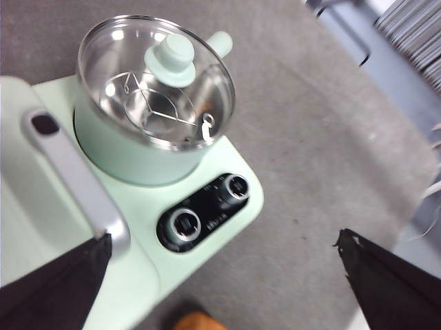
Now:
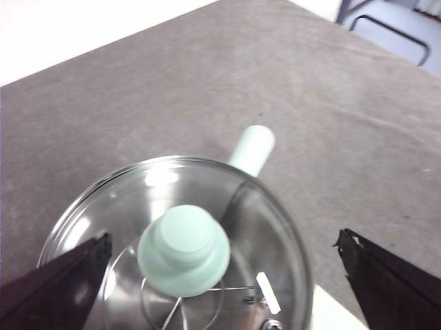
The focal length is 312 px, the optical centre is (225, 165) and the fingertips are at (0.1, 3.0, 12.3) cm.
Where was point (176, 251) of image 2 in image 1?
[172, 53]
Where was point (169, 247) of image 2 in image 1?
[169, 48]
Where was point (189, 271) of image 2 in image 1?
[173, 72]
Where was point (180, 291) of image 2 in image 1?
[166, 81]
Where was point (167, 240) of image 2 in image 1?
[169, 44]
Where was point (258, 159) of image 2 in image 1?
[221, 51]
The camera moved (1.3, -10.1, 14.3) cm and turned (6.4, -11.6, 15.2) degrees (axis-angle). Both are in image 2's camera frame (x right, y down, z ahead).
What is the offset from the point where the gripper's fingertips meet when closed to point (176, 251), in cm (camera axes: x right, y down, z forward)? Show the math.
Match in image 1: (172, 53)
Lens distortion: small
Without the rotation = (172, 53) rotated by (-6.4, 11.6, -15.2) degrees = (214, 101)
Shift in y = 101 - 251 = -150 px
Pixels from centre = 101 - 165 = -64 px
Depth = (focal length * move down - pixels from centre * move ahead) / shift = (312 * (-10.1) - (-64) * 14.3) / (-150) = (-3151.2 - (-915.2)) / (-150) = -2236 / (-150) = 14.9 cm
Right of the camera = (x - centre x) * depth / focal length = (176 - 225) * 14.9 / 312 = -2.3 cm
Down from the camera = (y - centre y) * depth / focal length = (251 - 165) * 14.9 / 312 = 4.1 cm
From the fingertips = (right, down, depth) - fingertips = (-2.3, 4.1, 14.9) - (0.1, 3.0, 12.3) = (-2.4, 1.1, 2.6) cm
Between the fingers? no
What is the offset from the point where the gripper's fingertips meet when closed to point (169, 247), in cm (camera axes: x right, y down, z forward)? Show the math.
Match in image 1: (169, 48)
Lens distortion: small
Without the rotation = (169, 48) rotated by (-6.4, 11.6, -15.2) degrees = (210, 98)
Shift in y = 98 - 247 = -149 px
Pixels from centre = 98 - 165 = -67 px
Depth = (focal length * move down - pixels from centre * move ahead) / shift = (312 * (-10.1) - (-67) * 14.3) / (-149) = (-3151.2 - (-958.1)) / (-149) = -2193.1 / (-149) = 14.7 cm
Right of the camera = (x - centre x) * depth / focal length = (169 - 225) * 14.7 / 312 = -2.6 cm
Down from the camera = (y - centre y) * depth / focal length = (247 - 165) * 14.7 / 312 = 3.9 cm
From the fingertips = (right, down, depth) - fingertips = (-2.6, 3.9, 14.7) - (0.1, 3.0, 12.3) = (-2.7, 0.9, 2.4) cm
Between the fingers? no
